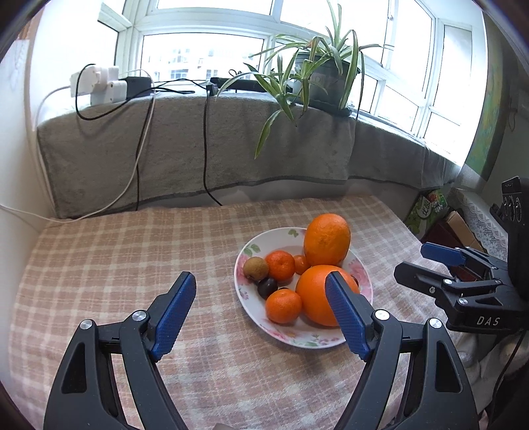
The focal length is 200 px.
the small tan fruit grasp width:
29 mm
